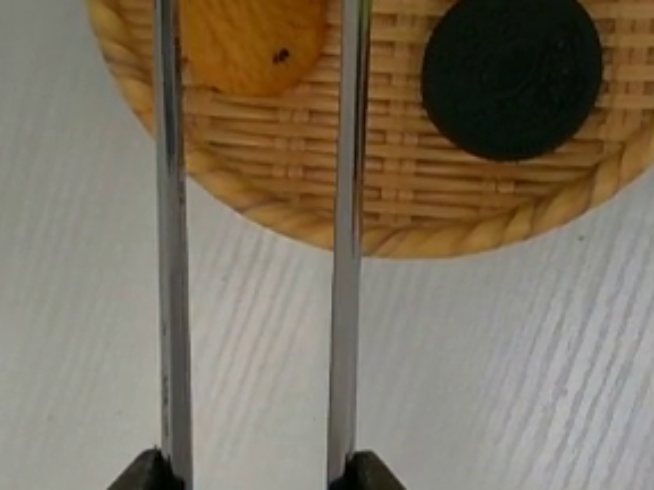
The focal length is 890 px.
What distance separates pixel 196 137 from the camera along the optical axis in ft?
0.809

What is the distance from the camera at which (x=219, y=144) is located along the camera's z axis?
24.7 centimetres

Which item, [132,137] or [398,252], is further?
[132,137]

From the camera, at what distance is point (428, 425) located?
10.51 inches

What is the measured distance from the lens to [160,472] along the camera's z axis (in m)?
0.130

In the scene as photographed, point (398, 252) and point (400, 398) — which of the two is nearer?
point (398, 252)

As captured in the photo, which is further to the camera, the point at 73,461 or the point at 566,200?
the point at 73,461

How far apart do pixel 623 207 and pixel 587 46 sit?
50mm

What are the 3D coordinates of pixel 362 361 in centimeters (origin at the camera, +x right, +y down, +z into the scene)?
(1.0, 3.5, 26.7)

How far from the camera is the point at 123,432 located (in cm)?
27.5

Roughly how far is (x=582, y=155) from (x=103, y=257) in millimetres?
141

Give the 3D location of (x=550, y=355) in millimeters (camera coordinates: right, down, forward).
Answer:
(65, 33, 263)

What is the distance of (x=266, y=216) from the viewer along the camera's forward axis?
243 mm

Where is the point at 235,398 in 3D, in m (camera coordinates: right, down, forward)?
(-0.028, 0.048, 0.271)

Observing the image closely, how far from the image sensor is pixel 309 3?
24.4 centimetres

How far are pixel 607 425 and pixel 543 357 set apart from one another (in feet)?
0.092

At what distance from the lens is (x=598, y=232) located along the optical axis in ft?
0.849

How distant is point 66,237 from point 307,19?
9.8 cm

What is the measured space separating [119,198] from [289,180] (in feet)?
0.186

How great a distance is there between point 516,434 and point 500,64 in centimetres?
10.7

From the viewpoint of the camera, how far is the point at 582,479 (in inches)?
10.42
